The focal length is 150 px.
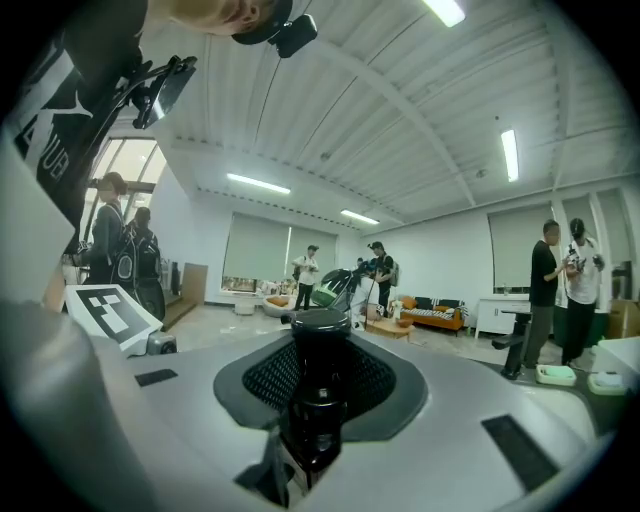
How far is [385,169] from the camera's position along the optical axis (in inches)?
90.76

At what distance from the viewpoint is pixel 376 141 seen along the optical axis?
176.2 centimetres

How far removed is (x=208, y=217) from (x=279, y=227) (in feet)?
6.605

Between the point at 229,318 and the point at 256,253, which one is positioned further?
the point at 256,253

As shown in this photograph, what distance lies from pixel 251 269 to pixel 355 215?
3.154 metres

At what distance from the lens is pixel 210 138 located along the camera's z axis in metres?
1.705

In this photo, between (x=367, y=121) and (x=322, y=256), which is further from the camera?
(x=322, y=256)

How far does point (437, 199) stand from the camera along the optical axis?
2.828 meters

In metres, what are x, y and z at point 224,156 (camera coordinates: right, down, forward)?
(-1.573, -1.635, 1.978)

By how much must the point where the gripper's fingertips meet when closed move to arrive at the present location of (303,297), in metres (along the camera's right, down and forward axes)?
(-0.365, 0.877, 3.178)

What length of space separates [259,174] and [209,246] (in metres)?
2.359

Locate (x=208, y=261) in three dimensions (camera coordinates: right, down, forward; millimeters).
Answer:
(-2902, 148, 3409)

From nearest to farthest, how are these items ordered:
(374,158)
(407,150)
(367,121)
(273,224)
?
(367,121), (407,150), (374,158), (273,224)

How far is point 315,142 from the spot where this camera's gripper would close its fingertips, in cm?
249.5

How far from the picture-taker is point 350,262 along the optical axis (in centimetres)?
545.7

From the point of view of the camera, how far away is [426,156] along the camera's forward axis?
1801 mm

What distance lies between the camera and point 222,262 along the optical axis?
3.585 meters

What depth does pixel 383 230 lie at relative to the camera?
467.1 centimetres

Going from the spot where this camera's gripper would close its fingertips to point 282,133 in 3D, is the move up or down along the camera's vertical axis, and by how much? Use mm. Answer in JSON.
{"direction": "up", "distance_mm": 1785}

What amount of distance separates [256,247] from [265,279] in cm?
95.9

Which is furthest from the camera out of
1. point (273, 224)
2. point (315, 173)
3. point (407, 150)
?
point (273, 224)

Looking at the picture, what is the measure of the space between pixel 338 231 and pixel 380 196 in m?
2.236

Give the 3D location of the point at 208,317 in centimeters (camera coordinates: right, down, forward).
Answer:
(-218.7, 121.0, 244.7)

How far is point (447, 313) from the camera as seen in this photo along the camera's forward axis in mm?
2471

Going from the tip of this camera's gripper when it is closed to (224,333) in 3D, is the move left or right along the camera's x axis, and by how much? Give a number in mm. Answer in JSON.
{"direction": "left", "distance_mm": 1492}

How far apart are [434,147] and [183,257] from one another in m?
5.568

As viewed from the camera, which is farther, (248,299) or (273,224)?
(273,224)
